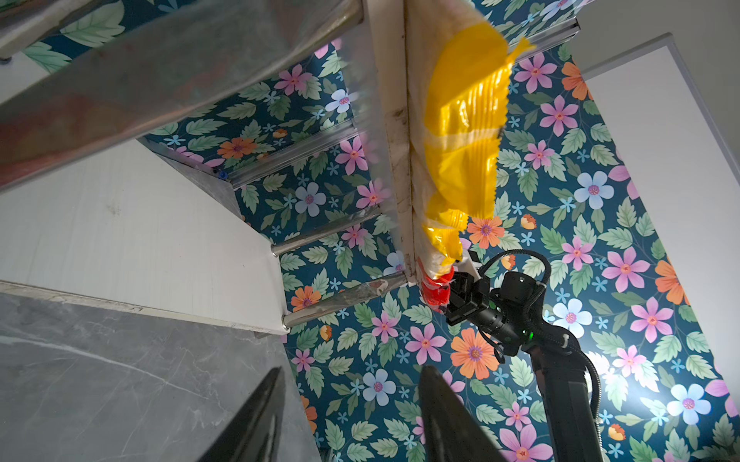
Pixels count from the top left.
**what is distance of the surface at (599, 332) to the camera**
24.4 in

**is the camera less than 28 in away from the surface at (149, 333)**
Yes

**Work out how far the surface at (344, 401) is from the surface at (599, 332).**
25.8 in

**When you look at this picture and think about how far things are from the camera, which would you say is nearer, the surface at (468, 71) or the surface at (344, 401)?**
The surface at (468, 71)

**Range to the surface at (569, 239)?**
25.0 in

**Quick one: depth of the surface at (641, 135)?**
25.9 in

**For this image, is the surface at (636, 198) less than 20 in away from the camera?**
No

